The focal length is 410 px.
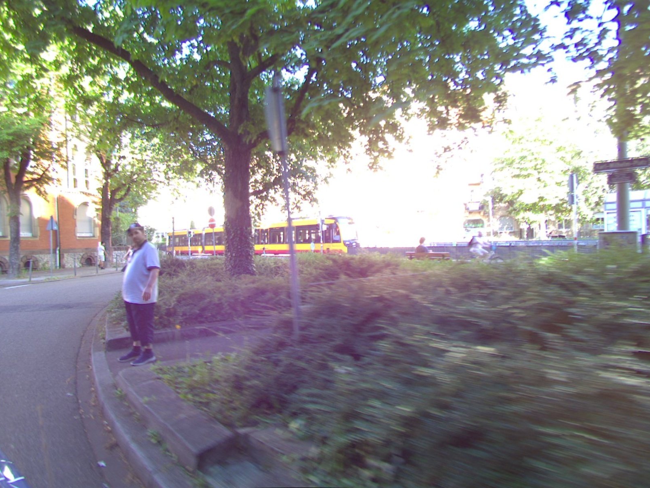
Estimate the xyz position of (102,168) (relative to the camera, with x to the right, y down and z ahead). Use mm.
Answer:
(-13896, -4557, 24575)

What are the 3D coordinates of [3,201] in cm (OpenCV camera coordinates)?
(-1859, -241, 2244)

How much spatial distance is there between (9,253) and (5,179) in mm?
3582

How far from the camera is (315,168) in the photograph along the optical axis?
821 inches

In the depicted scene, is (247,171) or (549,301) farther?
(247,171)

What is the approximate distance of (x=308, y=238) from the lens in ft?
115

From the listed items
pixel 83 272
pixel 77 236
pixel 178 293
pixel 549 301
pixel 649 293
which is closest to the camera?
pixel 649 293

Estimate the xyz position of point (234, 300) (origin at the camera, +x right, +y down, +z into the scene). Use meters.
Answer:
(-1.47, 0.88, 6.48)

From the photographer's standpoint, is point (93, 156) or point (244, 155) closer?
point (244, 155)

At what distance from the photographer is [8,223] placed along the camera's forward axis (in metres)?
22.6

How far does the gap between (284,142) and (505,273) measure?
261 cm

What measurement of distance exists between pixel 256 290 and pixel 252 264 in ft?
10.6

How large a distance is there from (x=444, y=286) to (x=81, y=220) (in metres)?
30.5

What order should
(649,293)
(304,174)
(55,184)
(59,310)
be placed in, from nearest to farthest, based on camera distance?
(649,293) < (59,310) < (304,174) < (55,184)

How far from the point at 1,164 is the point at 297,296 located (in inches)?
639

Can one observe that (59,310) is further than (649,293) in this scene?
Yes

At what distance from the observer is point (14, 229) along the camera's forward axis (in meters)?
23.0

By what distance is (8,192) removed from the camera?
1902 centimetres

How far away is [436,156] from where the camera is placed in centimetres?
935

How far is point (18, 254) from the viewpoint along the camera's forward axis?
19.5 m

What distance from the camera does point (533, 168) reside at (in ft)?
133

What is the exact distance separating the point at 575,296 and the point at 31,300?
13.8 meters

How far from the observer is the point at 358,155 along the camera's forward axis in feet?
47.7
